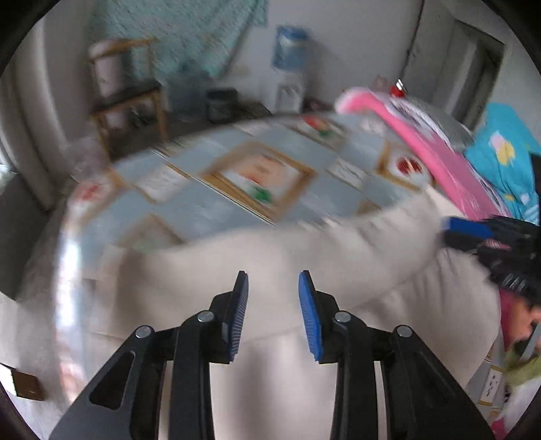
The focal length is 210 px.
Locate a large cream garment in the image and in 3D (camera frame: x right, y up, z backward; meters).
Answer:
(271, 257), at (0.000, -0.029, -0.198)

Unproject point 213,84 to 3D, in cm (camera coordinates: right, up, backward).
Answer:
(-43.8, 108.8, -126.0)

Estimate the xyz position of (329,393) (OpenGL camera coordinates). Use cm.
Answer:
(4.9, -13.8, -12.7)

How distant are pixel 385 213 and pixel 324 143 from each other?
18.3 cm

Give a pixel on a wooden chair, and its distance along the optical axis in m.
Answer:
[132, 102], 0.680 m

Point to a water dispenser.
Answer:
[291, 68]

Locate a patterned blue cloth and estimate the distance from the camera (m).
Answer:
(210, 203), 0.241 m

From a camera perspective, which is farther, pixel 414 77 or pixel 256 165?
pixel 414 77

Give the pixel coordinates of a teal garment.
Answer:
(507,156)

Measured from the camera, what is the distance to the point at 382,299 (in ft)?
0.546

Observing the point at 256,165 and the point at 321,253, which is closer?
the point at 321,253

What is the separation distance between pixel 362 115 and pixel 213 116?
1.100 metres

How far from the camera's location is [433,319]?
0.498 feet

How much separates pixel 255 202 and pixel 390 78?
2.332 meters

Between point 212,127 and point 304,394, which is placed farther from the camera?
point 212,127

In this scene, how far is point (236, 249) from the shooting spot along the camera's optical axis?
199 millimetres

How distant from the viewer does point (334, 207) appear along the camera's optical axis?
25.9 centimetres

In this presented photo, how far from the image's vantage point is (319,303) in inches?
3.47

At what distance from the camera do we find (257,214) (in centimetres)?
23.9

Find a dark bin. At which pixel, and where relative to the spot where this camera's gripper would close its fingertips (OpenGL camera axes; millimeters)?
(221, 103), offset (-314, 836, -1009)

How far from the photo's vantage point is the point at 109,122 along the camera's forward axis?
0.920 m

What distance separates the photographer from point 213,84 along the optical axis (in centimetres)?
125.6

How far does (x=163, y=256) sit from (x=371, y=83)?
7.491 ft
